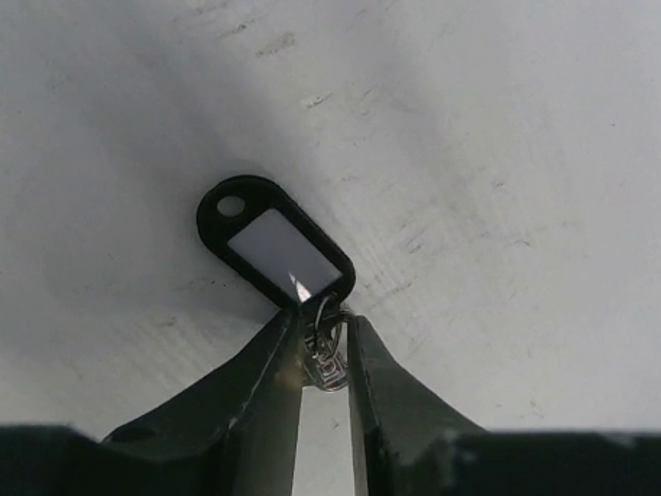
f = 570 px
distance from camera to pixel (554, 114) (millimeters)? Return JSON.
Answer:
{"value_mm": 153}
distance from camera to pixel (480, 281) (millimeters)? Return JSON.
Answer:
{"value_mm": 172}
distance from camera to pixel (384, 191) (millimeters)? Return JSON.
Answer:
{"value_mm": 144}
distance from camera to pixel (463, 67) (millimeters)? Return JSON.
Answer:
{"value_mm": 135}
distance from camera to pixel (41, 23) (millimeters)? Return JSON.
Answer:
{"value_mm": 101}
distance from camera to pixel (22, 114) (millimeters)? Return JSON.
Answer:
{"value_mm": 106}
